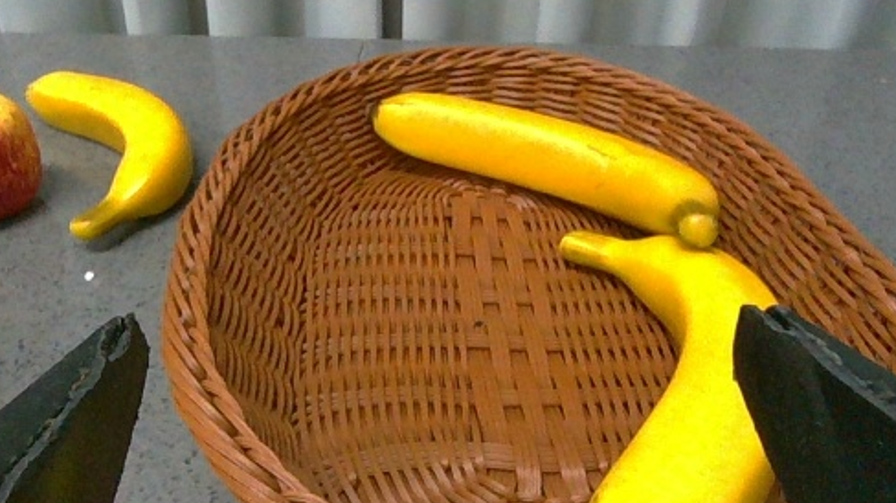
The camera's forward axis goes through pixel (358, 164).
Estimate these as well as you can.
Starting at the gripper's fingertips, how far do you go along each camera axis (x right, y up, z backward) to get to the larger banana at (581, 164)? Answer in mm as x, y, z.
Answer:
(102, 23, -260)
